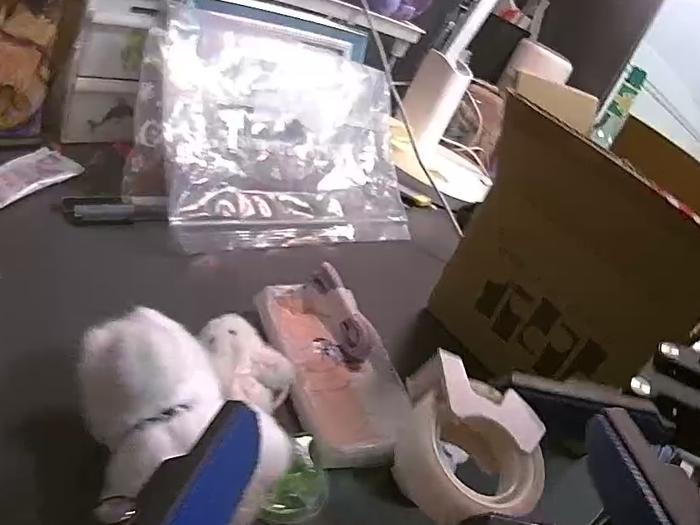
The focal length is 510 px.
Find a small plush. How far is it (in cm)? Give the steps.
Pixel: (246, 357)
Edges: (204, 325), (284, 402)
Apparent size = sqrt((284 - 204)^2 + (402 - 325)^2) = 111 px
Physical size ≈ 5.2 cm
Distance from the camera = focal length * physical size / apparent size = 510 * 5.2 / 111 = 23.9 cm
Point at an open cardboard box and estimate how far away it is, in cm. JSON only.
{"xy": [584, 275], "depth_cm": 27.6}
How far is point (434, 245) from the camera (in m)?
0.46
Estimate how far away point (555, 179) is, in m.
0.26
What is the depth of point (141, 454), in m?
0.14
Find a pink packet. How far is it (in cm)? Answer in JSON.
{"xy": [330, 366], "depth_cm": 25.8}
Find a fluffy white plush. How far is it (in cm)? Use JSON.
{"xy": [146, 372], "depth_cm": 13.0}
